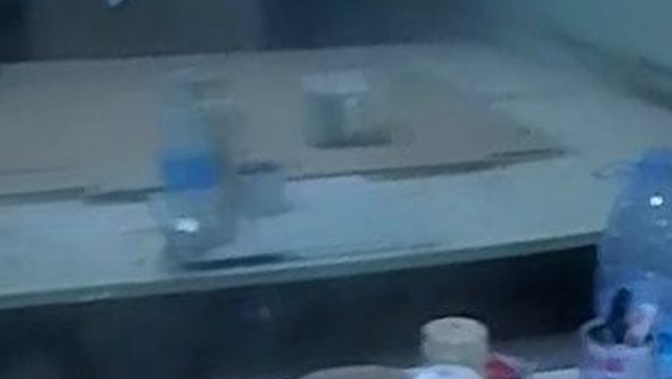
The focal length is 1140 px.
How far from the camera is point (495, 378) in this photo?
101.5cm

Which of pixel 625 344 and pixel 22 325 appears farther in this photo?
pixel 22 325

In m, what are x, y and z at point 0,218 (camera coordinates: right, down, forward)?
(-0.498, 0.045, 1.750)

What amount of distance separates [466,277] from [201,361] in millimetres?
382

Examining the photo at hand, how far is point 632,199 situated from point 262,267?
0.65 m

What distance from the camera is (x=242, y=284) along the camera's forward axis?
1500 mm

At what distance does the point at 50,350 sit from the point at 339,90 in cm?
80.7

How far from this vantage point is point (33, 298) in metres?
1.45

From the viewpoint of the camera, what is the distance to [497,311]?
5.475 feet

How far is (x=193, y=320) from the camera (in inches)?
59.80

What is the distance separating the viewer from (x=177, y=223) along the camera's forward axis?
1.62 meters

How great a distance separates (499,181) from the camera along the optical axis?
169.7 cm

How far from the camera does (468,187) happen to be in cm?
162.6

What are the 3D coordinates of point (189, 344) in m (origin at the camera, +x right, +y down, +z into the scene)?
(-0.194, 0.207, 1.530)

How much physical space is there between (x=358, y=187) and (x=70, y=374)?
0.49 m

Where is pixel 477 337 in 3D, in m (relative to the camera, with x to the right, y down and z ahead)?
(0.086, 0.090, 0.683)

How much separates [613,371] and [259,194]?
2.706ft

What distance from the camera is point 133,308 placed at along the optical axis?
150.5cm

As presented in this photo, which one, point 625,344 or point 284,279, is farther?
point 284,279

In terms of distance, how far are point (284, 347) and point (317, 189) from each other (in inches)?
9.94
